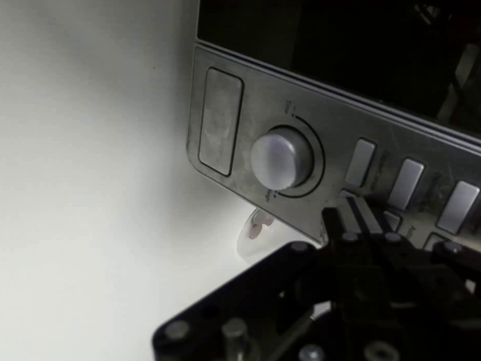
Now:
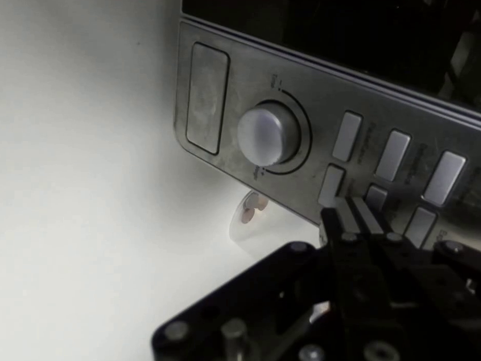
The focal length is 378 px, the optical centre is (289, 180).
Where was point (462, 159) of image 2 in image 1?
[477, 189]
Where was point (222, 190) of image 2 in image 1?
[230, 207]
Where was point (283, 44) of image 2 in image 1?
[297, 72]
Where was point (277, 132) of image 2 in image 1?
[291, 157]
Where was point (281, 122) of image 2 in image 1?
[294, 148]
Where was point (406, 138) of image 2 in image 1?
[420, 166]
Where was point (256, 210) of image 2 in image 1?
[263, 225]
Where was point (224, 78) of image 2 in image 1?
[237, 102]
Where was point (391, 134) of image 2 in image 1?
[405, 162]
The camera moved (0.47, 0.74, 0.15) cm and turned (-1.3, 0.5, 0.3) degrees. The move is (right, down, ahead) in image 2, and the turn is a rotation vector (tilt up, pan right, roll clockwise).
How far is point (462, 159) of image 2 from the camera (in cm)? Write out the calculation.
In image 1: (477, 189)
Lens distortion: small
Corrected for the turn = (477, 189) rotated by (1.3, -0.5, -0.3) degrees = (473, 179)
Shift in y = 179 − 159 = 20 px
Pixels from centre = 179 − 180 = -1 px
Depth = (focal length × move down − pixels from centre × move ahead) / shift = (378 × 0.74 − (-1) × 0.15) / 20 = (279.72 − (-0.15)) / 20 = 279.87 / 20 = 14.0 cm
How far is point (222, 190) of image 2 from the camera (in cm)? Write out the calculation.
In image 1: (230, 207)
Lens distortion: small
Corrected for the turn = (230, 207) rotated by (1.3, -0.5, -0.3) degrees = (227, 199)
Shift in y = 199 − 190 = 9 px, too small to triangulate
Depth by eye ≈ 32.5 cm
